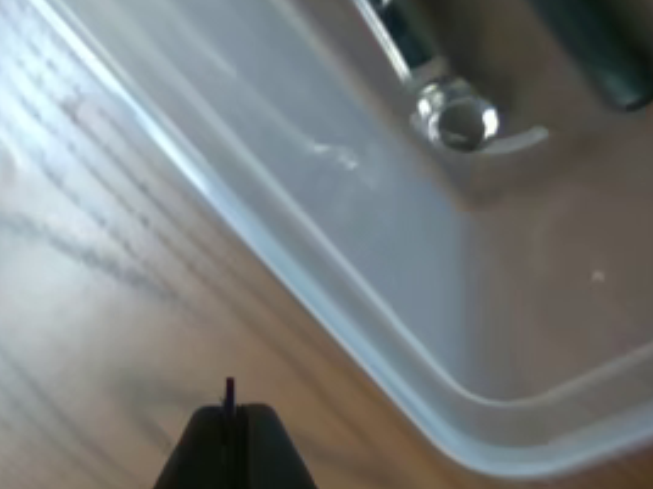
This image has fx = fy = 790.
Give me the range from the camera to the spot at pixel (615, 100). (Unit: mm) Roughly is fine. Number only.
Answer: 225
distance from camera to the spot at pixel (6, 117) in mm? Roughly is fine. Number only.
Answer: 246
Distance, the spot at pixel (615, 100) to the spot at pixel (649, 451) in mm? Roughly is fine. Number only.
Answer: 128
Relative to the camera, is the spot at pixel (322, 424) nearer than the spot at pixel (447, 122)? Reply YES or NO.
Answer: NO
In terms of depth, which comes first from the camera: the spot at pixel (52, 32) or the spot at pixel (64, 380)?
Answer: spot at pixel (52, 32)
